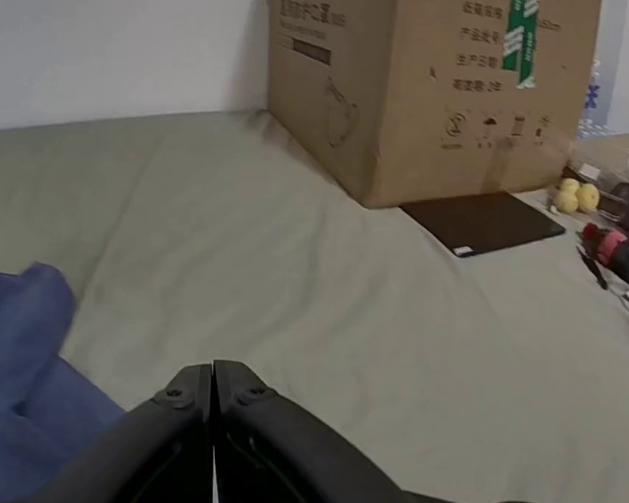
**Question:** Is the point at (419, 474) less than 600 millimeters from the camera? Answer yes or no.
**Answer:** Yes

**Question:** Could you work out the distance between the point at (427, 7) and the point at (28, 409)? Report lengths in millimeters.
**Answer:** Approx. 681 millimeters

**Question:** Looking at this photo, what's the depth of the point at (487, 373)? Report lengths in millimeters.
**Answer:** Approx. 425 millimeters

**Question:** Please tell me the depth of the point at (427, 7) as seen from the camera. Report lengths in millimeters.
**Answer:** Approx. 537 millimeters

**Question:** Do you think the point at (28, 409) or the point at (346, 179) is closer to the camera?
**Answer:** The point at (28, 409)

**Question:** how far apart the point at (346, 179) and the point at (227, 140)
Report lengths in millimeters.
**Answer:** Approx. 301 millimeters

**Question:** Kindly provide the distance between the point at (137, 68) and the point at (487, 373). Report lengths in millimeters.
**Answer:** Approx. 997 millimeters

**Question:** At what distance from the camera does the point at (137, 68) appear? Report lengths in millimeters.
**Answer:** Approx. 935 millimeters

